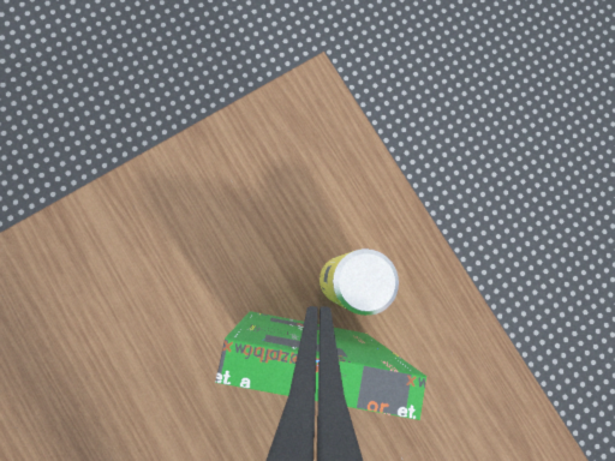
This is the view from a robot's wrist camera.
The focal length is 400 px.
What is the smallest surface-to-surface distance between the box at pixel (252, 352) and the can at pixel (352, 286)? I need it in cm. 3 cm
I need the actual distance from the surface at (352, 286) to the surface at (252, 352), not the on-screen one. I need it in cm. 10 cm
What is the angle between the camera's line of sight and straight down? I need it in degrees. 7 degrees
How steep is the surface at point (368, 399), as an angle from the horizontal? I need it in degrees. 0 degrees
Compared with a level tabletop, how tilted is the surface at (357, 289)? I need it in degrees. 0 degrees
